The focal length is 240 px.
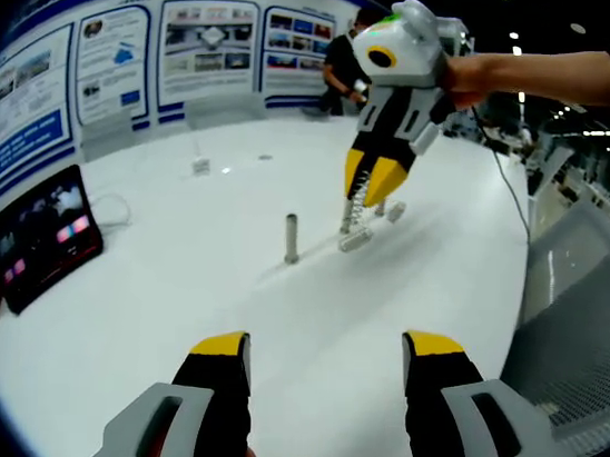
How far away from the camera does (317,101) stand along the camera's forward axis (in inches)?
100.75

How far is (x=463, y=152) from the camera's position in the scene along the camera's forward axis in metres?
0.909

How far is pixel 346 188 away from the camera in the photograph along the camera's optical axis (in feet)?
0.718

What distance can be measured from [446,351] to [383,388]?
0.335ft

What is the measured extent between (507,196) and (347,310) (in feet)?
2.088

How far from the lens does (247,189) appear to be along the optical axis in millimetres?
417

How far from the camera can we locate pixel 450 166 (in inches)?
25.90

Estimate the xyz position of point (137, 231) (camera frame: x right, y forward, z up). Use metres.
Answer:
(-0.258, 0.296, -0.006)

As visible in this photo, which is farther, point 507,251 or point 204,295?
point 507,251

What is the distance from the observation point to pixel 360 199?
0.213 meters

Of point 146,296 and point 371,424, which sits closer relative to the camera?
point 371,424

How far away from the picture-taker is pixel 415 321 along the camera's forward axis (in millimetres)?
197

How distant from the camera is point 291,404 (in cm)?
13.7

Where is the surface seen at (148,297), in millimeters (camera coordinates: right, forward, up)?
(-168, 204, -73)

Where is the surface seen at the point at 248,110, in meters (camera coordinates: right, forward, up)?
(-0.292, 1.064, 0.591)

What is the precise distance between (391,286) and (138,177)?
590mm

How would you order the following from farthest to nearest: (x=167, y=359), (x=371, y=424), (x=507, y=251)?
(x=507, y=251) → (x=167, y=359) → (x=371, y=424)

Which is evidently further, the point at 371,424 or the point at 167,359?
the point at 167,359

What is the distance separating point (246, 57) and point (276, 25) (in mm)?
491

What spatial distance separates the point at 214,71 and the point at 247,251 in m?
2.139

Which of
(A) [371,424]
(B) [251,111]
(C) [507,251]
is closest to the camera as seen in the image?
(A) [371,424]

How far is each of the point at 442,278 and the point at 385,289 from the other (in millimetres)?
80

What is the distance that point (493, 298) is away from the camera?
0.210m
